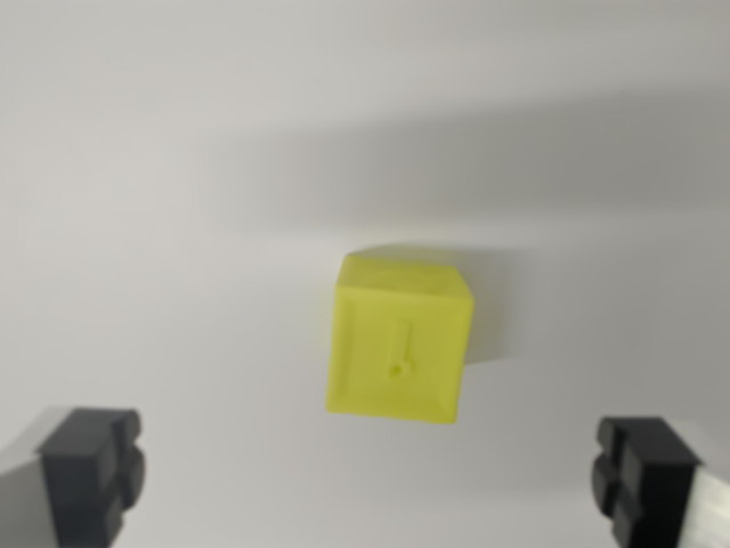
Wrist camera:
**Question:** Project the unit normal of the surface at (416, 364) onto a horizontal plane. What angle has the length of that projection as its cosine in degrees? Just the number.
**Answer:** 89

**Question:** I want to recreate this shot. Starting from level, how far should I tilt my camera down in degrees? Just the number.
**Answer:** 74

